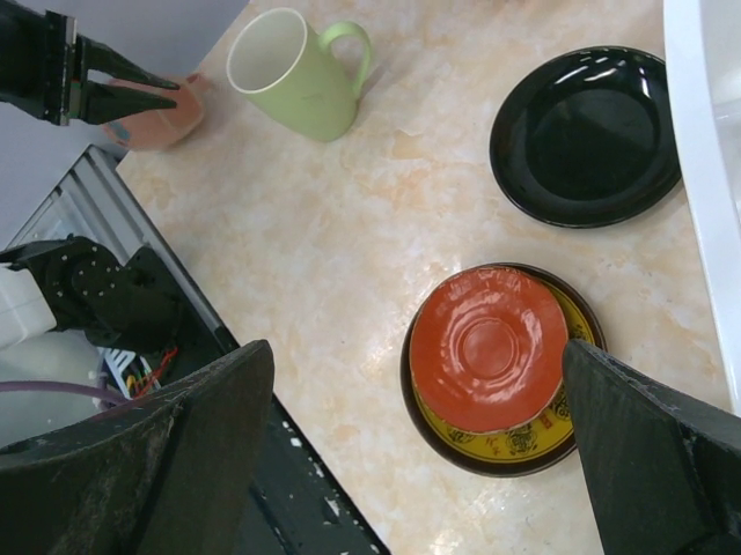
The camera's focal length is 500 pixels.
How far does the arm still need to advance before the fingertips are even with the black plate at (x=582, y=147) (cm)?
The black plate at (x=582, y=147): 24.6 centimetres.

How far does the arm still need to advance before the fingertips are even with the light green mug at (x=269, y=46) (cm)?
The light green mug at (x=269, y=46): 35.6 centimetres.

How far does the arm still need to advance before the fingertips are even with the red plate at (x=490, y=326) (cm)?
The red plate at (x=490, y=326): 13.0 centimetres.

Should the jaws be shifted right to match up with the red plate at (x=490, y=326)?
yes

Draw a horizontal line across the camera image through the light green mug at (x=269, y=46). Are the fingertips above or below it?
In the camera image, the fingertips are below the light green mug at (x=269, y=46).

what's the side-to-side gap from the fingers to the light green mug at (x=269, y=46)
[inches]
For the light green mug at (x=269, y=46): 5.4 inches to the left.

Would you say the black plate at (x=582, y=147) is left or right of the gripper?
Easy: right.

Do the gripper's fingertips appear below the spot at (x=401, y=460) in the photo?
No.

